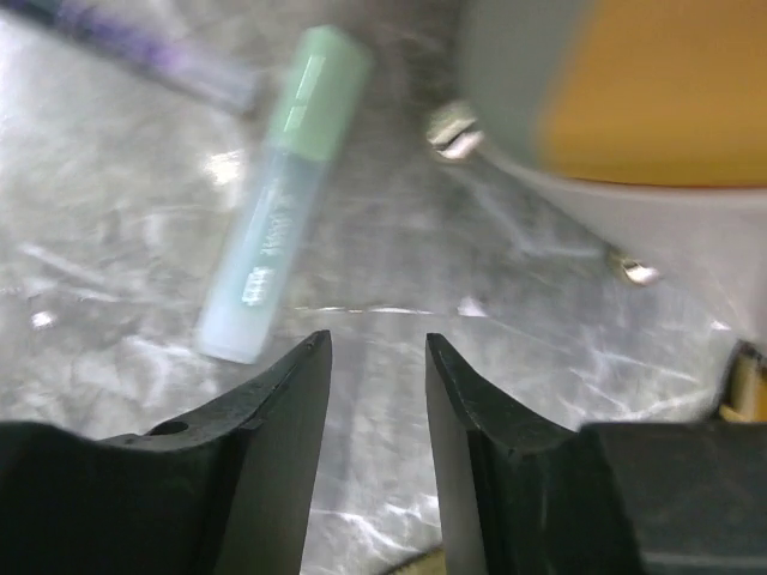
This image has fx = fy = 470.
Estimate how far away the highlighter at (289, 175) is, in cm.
17.2
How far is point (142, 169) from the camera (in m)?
0.152
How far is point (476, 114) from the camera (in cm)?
13.0
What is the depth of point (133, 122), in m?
0.149
